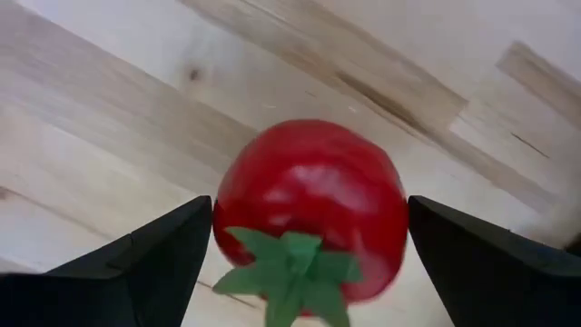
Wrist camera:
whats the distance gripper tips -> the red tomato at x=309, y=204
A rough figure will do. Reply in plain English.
Distance from the fingertips to the red tomato at x=309, y=204: 1 inch.
